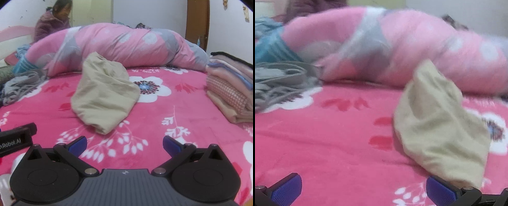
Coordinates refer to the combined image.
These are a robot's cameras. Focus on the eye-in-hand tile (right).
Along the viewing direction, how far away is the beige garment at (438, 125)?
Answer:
Somewhere near 0.340 metres.
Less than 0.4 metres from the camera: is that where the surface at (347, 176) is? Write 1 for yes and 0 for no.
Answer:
1
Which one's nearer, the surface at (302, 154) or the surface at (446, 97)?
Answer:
It's the surface at (302, 154).
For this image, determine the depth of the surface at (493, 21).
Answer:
The camera is 2.183 metres from the surface at (493, 21).
